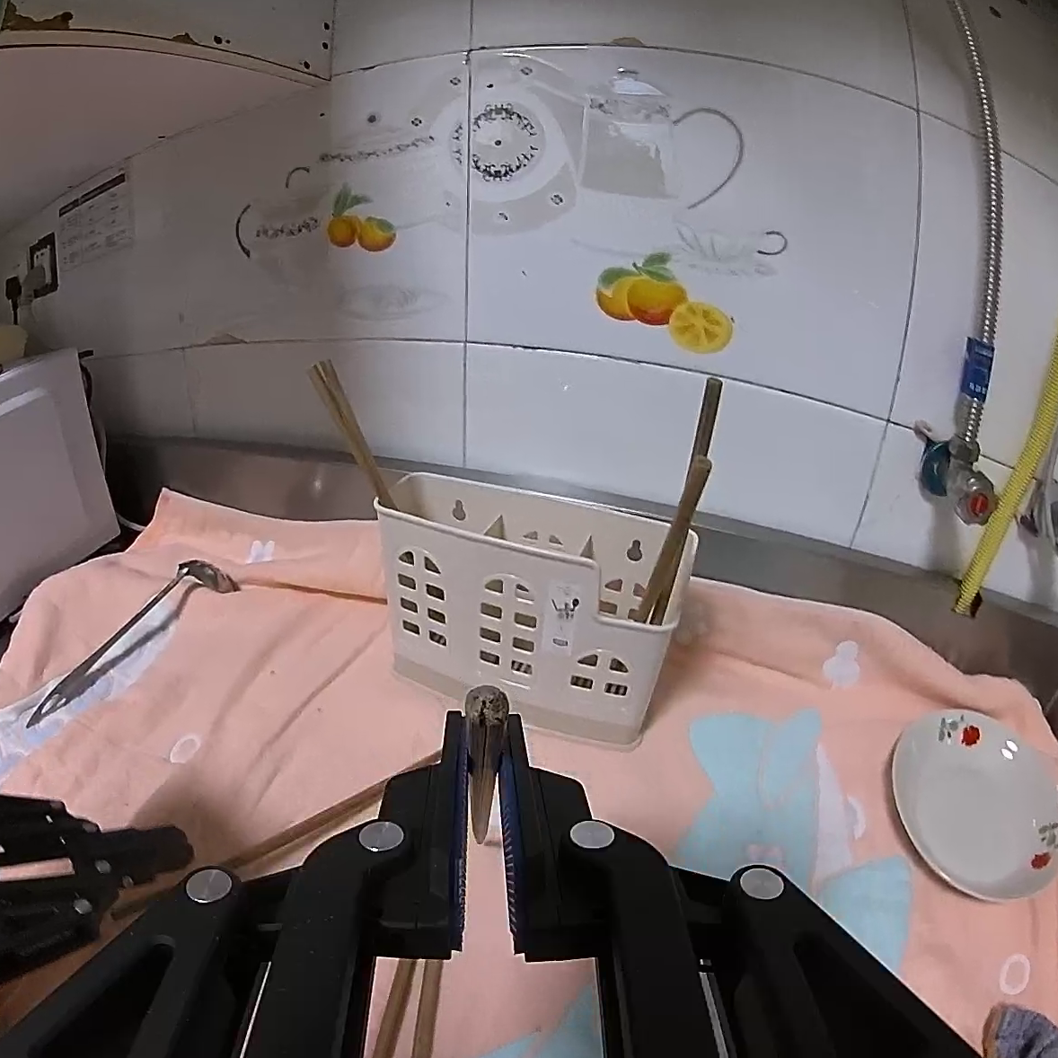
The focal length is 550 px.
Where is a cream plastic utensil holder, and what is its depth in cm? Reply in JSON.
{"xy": [514, 590], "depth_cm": 31.7}
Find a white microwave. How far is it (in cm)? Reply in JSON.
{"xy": [45, 525], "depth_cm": 46.6}
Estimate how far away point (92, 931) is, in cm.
15.0
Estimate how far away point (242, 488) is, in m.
0.527
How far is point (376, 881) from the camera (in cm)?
7.2
